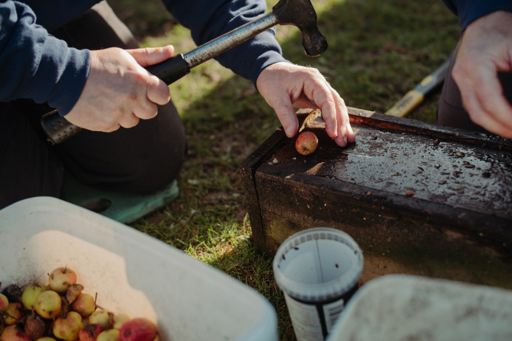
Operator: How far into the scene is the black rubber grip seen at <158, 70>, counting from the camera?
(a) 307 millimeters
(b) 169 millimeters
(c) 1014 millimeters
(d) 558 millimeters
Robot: (d) 558 millimeters
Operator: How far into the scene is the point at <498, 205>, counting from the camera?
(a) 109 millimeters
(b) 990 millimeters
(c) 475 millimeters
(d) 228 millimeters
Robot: (c) 475 millimeters
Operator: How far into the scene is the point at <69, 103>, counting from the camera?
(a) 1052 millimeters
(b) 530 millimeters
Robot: (b) 530 millimeters
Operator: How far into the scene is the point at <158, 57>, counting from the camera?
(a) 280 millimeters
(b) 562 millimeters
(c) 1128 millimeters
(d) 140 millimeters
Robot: (b) 562 millimeters
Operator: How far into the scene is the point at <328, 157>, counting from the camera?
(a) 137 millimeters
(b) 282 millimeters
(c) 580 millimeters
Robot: (c) 580 millimeters
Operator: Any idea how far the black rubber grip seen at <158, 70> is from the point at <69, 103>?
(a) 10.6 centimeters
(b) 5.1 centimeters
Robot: (a) 10.6 centimeters
